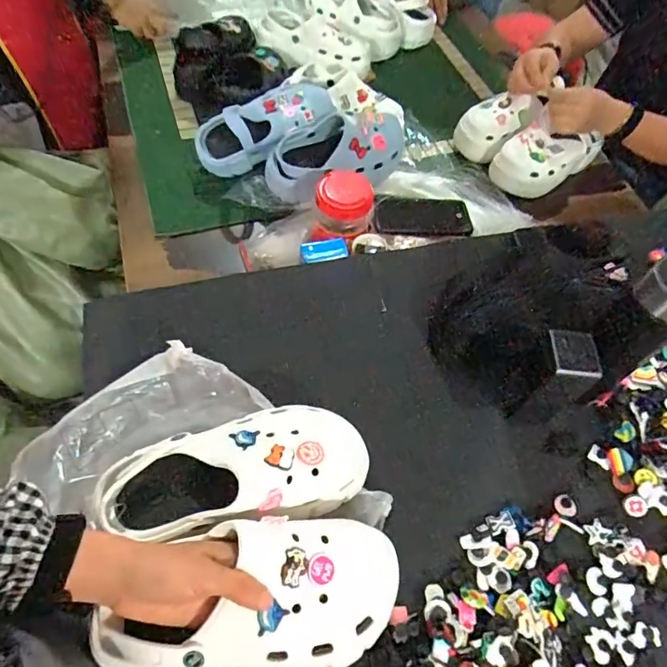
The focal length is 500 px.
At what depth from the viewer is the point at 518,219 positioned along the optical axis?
89.4cm

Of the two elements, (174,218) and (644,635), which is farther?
(174,218)

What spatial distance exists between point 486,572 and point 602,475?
0.184 m

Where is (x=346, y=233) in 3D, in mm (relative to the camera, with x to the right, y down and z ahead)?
(20, -153, 757)

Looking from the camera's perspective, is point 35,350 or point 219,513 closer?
point 219,513

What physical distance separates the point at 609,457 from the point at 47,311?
84.4 centimetres

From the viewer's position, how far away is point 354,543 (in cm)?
43.0

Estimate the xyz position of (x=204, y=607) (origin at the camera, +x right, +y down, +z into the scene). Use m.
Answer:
(-0.102, 0.216, 0.390)

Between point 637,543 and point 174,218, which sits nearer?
point 637,543

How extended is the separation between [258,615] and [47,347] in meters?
0.647

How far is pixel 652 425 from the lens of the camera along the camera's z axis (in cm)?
57.4

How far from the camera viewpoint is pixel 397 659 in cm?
43.9

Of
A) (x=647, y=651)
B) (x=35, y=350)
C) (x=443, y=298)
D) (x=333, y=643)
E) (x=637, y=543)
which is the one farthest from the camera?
(x=35, y=350)

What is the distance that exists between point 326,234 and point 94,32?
2.014 ft

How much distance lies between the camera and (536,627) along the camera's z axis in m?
0.450

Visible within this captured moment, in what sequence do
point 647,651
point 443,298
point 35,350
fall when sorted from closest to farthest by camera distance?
point 647,651
point 443,298
point 35,350

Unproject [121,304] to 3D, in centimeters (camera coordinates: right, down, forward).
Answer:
(-35.9, -4.9, 83.9)

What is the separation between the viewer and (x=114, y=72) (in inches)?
35.68

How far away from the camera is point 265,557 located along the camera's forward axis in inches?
15.49

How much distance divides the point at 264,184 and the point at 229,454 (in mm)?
561

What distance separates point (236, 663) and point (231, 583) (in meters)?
0.067

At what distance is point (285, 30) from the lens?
101.2 cm

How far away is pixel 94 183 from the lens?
0.758 meters
